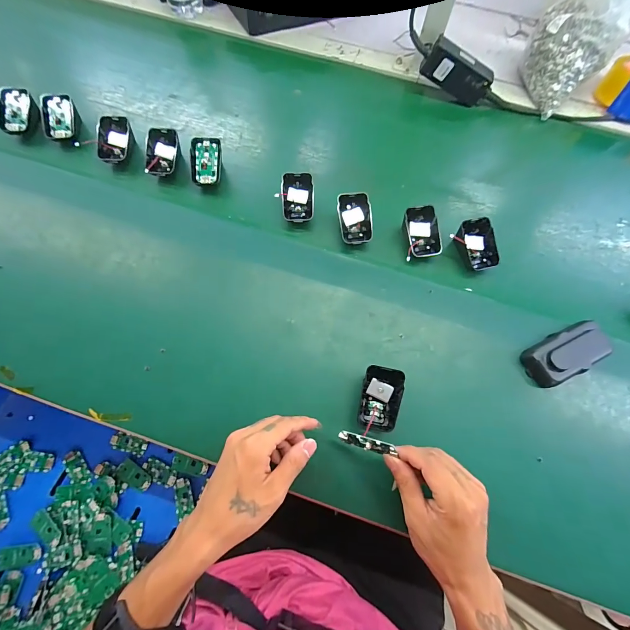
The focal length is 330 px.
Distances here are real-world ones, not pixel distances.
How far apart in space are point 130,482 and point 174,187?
49.2cm

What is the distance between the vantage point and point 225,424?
37.7 cm

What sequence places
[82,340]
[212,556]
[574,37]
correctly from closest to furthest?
1. [212,556]
2. [82,340]
3. [574,37]

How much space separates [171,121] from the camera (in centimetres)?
53.6

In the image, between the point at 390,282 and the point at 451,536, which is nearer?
the point at 451,536

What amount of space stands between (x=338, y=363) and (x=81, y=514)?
1.659 ft

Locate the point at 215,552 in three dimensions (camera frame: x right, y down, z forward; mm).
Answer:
(-83, 199, 273)

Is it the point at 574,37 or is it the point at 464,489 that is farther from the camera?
the point at 574,37

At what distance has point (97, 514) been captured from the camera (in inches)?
20.68

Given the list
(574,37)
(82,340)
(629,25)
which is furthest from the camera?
(574,37)

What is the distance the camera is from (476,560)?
27.5 centimetres

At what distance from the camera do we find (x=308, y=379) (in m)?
0.40

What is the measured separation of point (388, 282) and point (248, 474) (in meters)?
0.29

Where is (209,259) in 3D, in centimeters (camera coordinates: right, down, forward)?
(-14.2, -7.5, 43.8)

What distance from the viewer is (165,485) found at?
1.800ft

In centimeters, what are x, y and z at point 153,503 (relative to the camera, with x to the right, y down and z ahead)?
(-26.9, 31.5, 54.3)

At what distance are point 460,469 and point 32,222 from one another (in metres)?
0.61

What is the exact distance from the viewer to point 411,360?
1.322 feet

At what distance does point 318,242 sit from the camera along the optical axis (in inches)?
18.36

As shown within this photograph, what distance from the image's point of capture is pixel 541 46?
0.54 metres

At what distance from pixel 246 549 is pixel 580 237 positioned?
0.67 m

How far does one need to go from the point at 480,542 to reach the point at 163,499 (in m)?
0.49

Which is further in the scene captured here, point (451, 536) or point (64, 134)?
point (64, 134)
